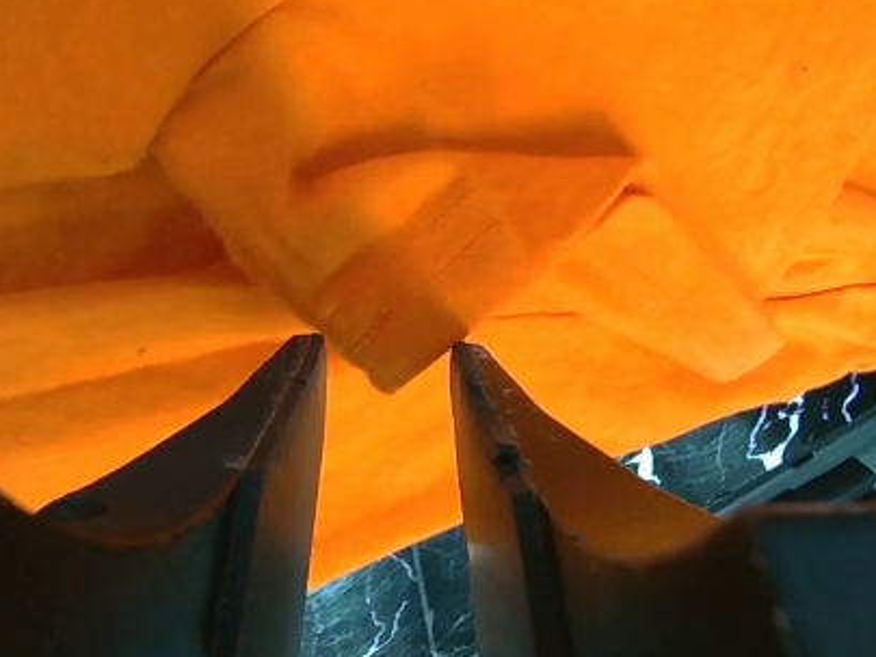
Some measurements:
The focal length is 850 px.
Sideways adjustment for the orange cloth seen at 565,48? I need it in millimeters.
Right by 33 millimeters.

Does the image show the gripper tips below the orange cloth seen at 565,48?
Yes.

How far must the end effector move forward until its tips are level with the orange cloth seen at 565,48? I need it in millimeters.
Around 53 millimeters.

